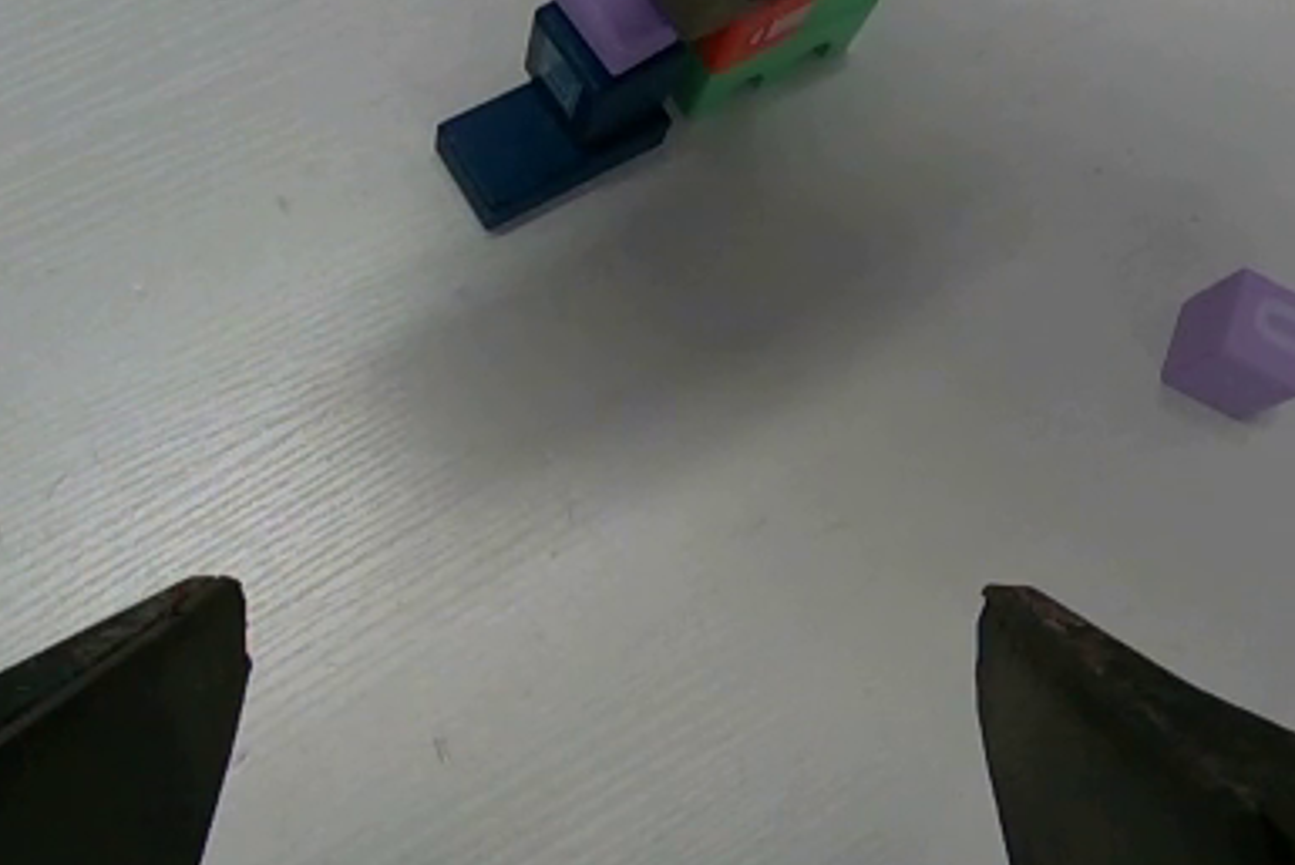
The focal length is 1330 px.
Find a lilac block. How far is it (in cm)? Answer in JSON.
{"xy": [1249, 334], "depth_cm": 37.6}
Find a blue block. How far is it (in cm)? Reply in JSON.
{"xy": [509, 149], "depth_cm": 35.9}
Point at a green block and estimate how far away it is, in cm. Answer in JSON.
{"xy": [845, 5], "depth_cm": 37.3}
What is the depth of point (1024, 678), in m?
0.131
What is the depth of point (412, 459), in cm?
34.9
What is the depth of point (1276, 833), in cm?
8.0
